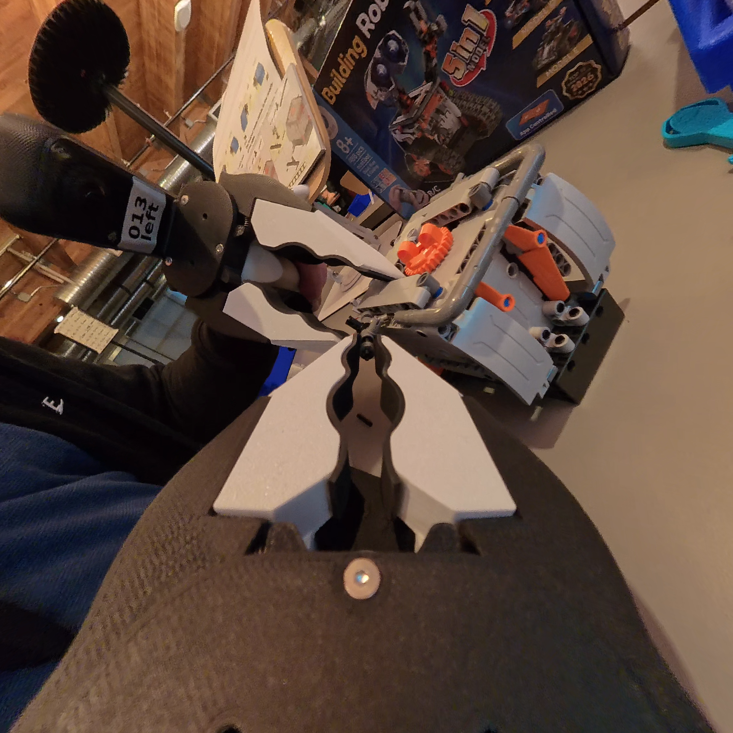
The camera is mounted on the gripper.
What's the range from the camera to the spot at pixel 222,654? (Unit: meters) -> About 0.042 m
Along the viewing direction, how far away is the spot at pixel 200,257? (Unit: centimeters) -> About 19.6 cm
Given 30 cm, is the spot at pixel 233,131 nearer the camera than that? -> No
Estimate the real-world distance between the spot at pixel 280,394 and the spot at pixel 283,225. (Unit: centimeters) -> About 12.5 cm
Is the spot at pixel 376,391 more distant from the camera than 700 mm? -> No
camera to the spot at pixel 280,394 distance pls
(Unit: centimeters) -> About 9.5 cm
